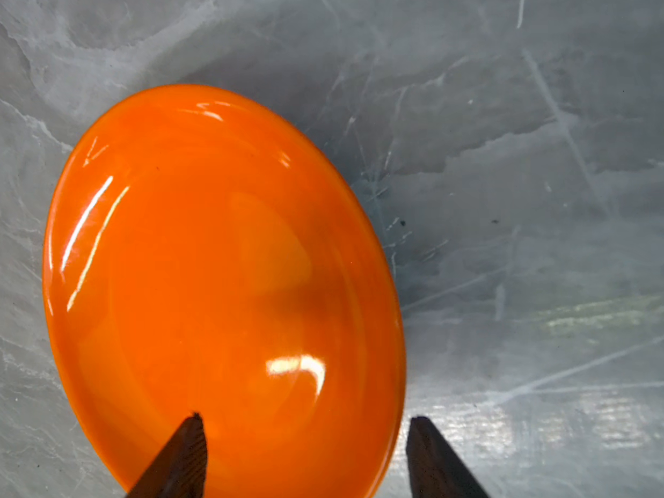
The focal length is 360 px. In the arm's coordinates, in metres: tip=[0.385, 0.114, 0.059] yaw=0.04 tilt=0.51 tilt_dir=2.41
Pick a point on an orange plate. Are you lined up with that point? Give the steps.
Orange plate: pixel (223, 307)
Spot straight below the gripper: (338, 382)
Offset right in the picture ≈ -0.048 m
Offset up in the picture ≈ 0.017 m
Picture right, in the arm's axes = (cos(yaw), sin(yaw)) = (cos(0.04), sin(0.04)) = (0.999, 0.040)
Picture up, in the arm's axes = (-sin(yaw), cos(yaw)) = (-0.040, 0.999)
Move = offset right · picture right + offset up · picture up = -0.048 · (0.999, 0.040) + 0.017 · (-0.040, 0.999) = (-0.049, 0.015) m
Target = tip + move = (0.385, 0.114) + (-0.049, 0.015) = (0.336, 0.129) m
Length of the move = √((-0.049)² + 0.015²) = 0.051 m
Lined up (within 0.02 m)? 0.051 ≥ 0.02, so no
